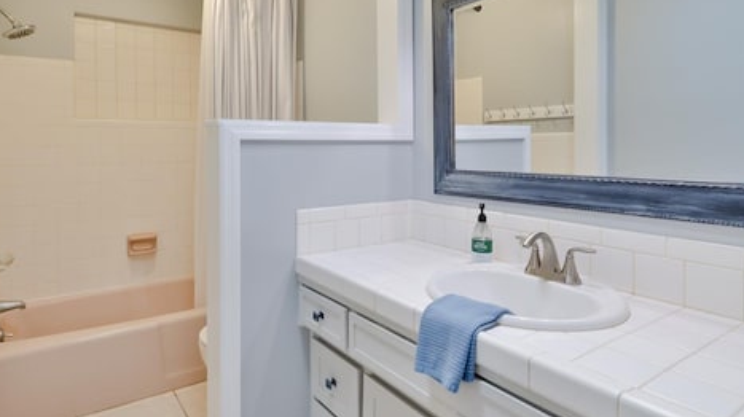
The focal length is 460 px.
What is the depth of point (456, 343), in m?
1.09
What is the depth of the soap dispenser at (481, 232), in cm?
162.3
